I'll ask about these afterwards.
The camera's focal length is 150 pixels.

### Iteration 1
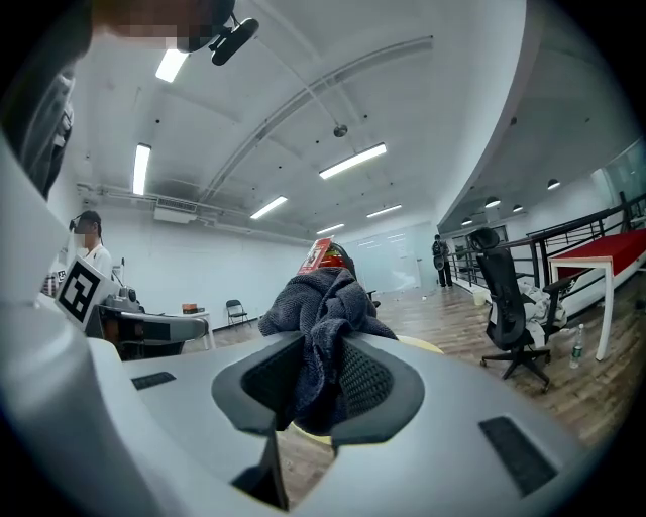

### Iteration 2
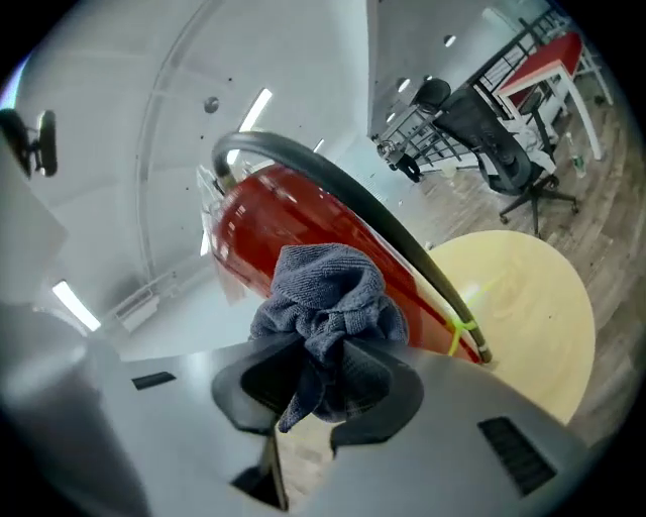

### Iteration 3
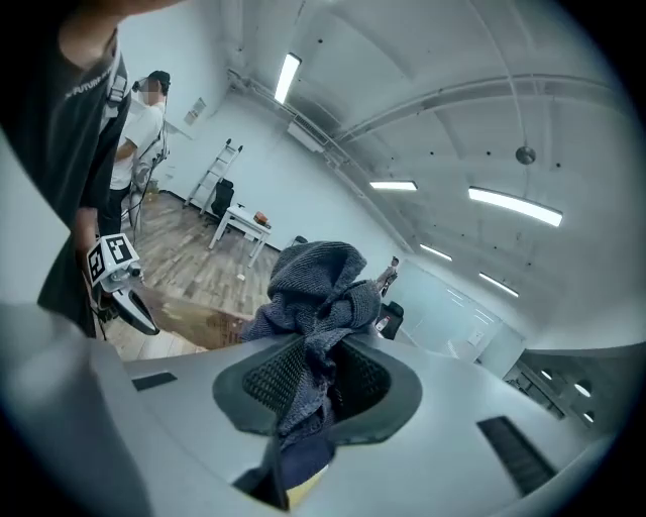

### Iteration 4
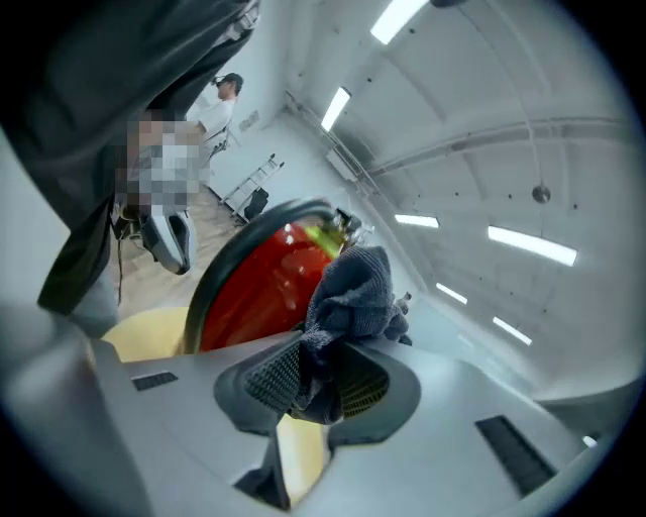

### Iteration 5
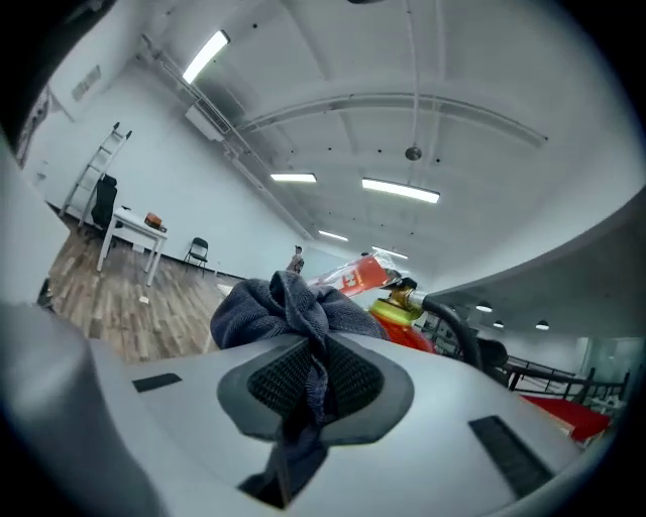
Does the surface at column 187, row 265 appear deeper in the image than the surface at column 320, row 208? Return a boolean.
false
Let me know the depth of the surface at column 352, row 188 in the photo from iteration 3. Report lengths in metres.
4.21m
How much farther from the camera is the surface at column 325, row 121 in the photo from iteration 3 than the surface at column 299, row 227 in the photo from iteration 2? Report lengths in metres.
2.73m
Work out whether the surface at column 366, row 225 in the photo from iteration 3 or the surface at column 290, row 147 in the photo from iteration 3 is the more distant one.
the surface at column 366, row 225 in the photo from iteration 3
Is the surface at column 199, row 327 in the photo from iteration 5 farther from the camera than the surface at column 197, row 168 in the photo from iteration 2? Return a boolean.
false
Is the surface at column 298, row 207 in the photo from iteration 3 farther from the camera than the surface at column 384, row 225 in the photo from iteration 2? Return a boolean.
true
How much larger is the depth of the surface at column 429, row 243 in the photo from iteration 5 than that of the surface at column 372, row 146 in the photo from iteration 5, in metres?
2.15m
